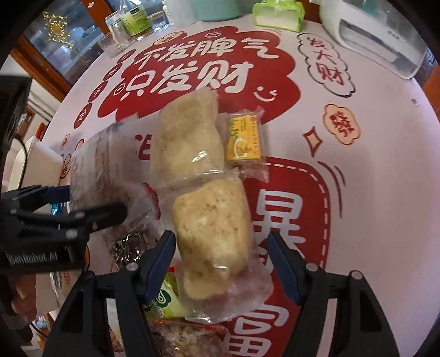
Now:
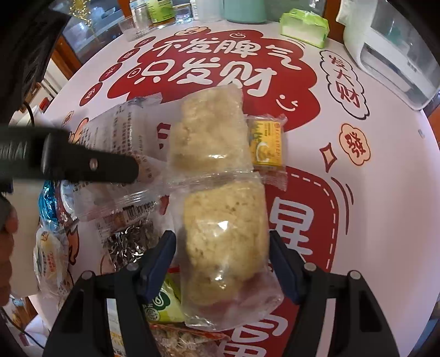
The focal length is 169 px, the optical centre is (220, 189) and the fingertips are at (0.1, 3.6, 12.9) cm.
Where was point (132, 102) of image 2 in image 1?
[110, 129]
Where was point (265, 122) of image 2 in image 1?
[241, 118]
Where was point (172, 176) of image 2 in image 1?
[156, 183]
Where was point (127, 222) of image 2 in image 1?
[129, 230]
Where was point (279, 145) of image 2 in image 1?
[256, 138]
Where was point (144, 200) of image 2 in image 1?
[139, 209]
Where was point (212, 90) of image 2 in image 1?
[187, 96]
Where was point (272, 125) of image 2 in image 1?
[247, 119]
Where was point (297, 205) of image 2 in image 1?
[284, 194]
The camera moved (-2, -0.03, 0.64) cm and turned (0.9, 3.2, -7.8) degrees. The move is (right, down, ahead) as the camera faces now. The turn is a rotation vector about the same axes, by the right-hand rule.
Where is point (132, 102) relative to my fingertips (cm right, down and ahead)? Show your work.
Same point in image 1: (110, 129)
Lens distortion: too large to triangulate
Depth by eye ≈ 12.5 cm
Right of the camera ≈ -8.1 cm
Down from the camera ≈ -8.0 cm
From the fingertips = (right, down, depth) - fingertips = (-8.1, -8.0, 12.5) - (0.1, 3.6, 12.9) = (-8.2, -11.6, -0.4) cm
Is that point where the fingertips would close? no
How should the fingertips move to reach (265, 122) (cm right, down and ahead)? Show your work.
Same point in image 1: (241, 118)
Lens distortion: too large to triangulate
Depth by eye ≈ 13.1 cm
Right of the camera ≈ 3.8 cm
Down from the camera ≈ -5.6 cm
From the fingertips = (right, down, depth) - fingertips = (3.8, -5.6, 13.1) - (0.1, 3.6, 12.9) = (3.7, -9.2, 0.2) cm
Is that point where the fingertips would close? no
